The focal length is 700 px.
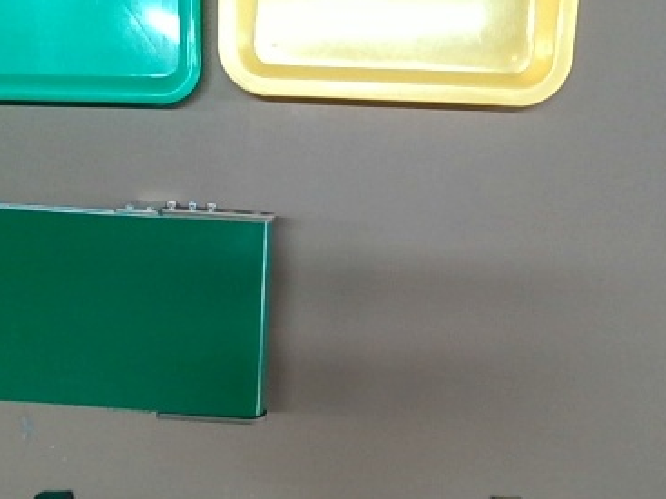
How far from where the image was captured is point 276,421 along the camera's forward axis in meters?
0.602

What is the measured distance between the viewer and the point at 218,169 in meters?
0.568

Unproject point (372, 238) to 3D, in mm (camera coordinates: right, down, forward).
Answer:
(33, -9, 574)

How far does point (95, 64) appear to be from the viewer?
557mm

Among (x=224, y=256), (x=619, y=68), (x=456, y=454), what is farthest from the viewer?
(x=456, y=454)

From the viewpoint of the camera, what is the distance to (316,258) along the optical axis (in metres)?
0.578

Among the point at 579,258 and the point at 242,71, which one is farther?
the point at 579,258

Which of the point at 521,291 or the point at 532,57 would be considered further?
the point at 521,291

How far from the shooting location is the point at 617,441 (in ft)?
1.964

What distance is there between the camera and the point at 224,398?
0.530m

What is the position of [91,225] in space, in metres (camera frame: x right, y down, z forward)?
(-0.175, -0.017, 0.509)

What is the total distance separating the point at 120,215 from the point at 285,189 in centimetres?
13.3

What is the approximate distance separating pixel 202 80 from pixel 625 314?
0.394 m

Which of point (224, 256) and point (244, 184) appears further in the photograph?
point (244, 184)

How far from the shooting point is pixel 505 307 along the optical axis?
0.581 metres

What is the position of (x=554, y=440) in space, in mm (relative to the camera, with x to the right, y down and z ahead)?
(190, 164, 600)

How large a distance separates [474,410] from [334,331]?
0.454 ft

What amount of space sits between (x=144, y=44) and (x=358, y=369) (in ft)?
1.034

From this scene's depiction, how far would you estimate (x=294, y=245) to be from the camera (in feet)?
1.892

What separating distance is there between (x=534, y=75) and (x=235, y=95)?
0.233 meters

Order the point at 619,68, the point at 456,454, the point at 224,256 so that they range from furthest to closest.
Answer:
the point at 456,454, the point at 619,68, the point at 224,256

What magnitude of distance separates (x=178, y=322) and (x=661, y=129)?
0.405m

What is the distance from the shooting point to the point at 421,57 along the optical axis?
552mm
